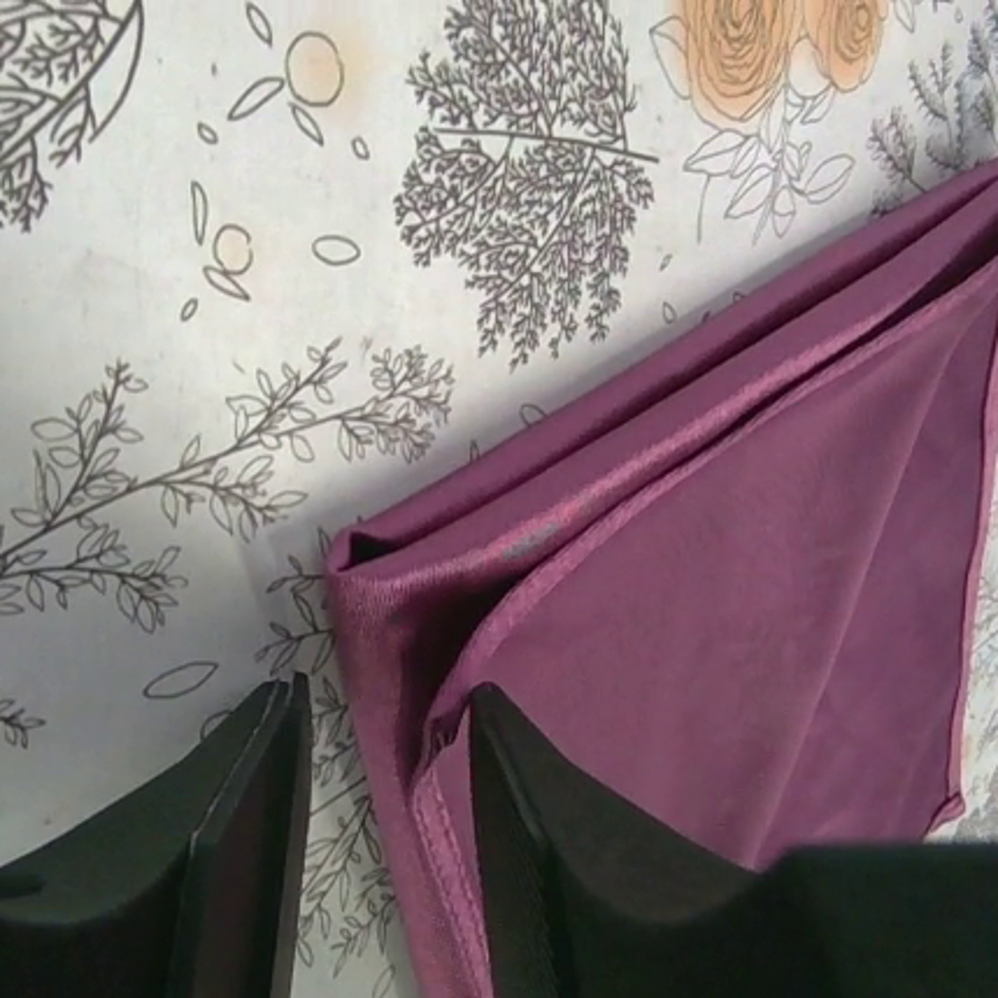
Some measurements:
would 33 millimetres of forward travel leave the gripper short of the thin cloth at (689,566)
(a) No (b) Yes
b
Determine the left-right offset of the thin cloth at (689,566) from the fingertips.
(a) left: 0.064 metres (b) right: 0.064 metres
b
